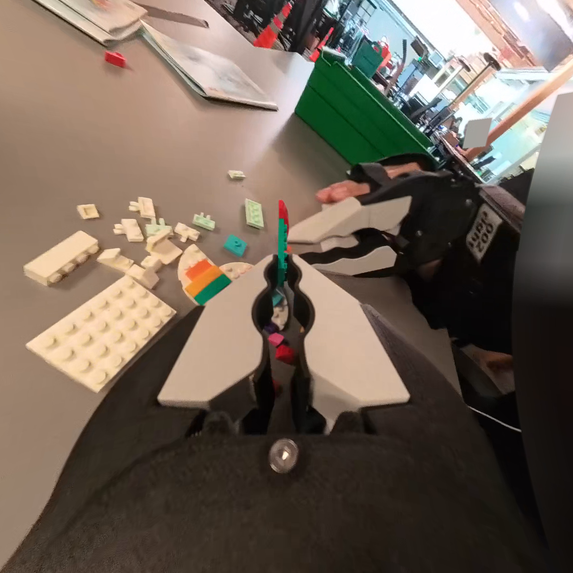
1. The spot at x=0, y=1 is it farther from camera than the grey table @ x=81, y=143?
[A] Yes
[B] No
A
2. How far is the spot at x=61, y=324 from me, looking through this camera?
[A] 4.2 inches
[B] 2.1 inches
A
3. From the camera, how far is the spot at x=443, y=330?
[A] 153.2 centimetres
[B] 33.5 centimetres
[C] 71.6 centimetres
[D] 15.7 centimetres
B
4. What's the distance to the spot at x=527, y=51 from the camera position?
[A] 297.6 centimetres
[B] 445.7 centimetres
B
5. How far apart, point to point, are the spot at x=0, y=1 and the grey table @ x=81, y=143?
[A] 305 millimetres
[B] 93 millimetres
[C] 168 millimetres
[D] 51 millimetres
C
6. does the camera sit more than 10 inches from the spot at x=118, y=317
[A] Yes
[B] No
B
